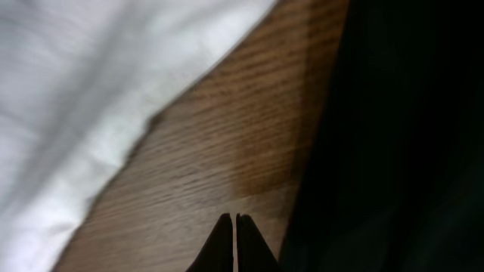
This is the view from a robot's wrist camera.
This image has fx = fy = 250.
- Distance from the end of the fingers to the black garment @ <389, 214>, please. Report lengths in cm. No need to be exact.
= 6
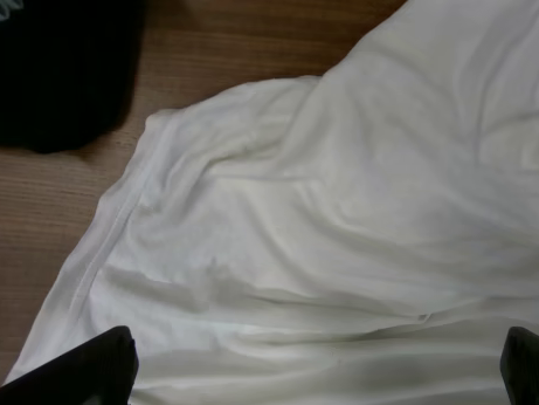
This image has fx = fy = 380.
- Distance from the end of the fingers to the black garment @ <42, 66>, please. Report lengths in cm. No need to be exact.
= 20
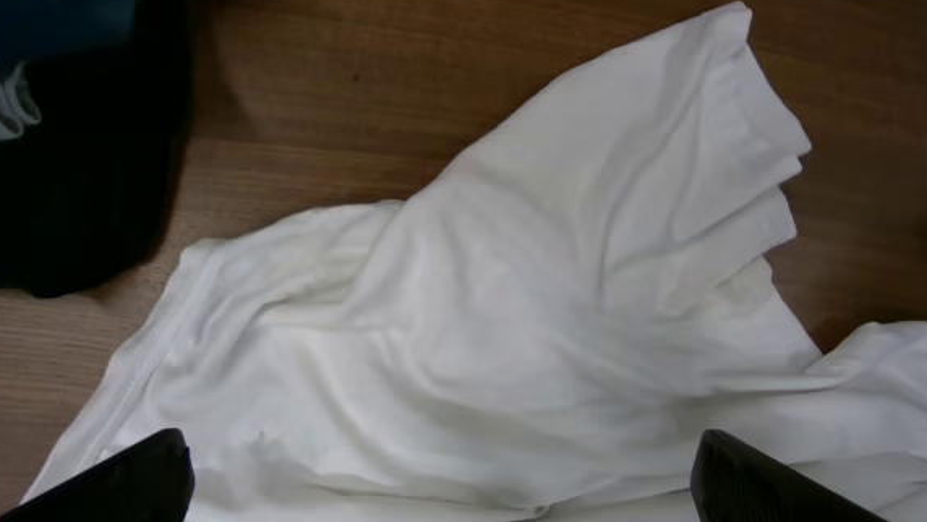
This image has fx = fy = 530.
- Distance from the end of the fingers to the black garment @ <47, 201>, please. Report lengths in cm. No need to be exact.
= 20
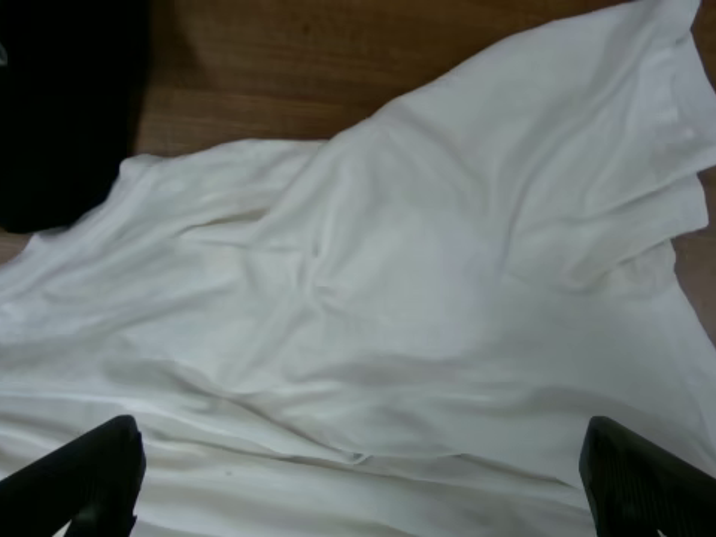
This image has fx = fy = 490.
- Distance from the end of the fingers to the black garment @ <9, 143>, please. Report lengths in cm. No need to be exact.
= 20
